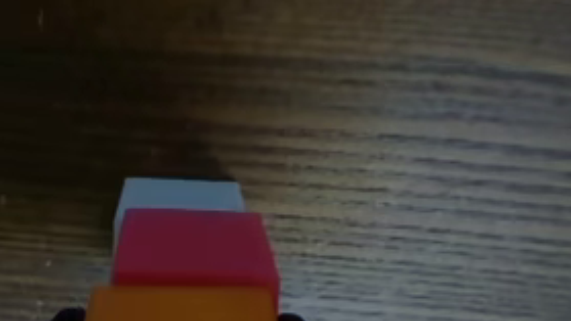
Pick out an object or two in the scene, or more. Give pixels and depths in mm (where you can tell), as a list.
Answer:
- red cube (195, 252): 107 mm
- pale grey cube (179, 199)

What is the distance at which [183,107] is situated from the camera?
0.15 m

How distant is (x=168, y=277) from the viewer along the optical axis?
0.10m

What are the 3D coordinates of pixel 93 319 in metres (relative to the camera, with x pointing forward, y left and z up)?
(0.087, 0.026, -0.021)

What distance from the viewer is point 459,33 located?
152mm

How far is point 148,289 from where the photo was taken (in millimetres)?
94

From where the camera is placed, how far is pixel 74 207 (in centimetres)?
14.8

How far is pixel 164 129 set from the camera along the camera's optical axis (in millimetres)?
147

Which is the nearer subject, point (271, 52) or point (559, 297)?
point (271, 52)

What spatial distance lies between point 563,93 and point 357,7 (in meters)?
0.05

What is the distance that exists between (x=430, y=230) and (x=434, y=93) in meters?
0.03

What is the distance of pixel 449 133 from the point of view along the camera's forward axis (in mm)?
158

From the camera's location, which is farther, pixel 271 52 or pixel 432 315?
pixel 432 315

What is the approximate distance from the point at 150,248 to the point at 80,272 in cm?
5.5

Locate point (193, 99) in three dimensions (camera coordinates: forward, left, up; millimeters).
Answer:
(146, 21, 14)

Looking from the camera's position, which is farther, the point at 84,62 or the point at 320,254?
the point at 320,254

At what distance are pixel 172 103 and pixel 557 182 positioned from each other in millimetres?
90

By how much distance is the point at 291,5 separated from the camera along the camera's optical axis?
0.473 ft
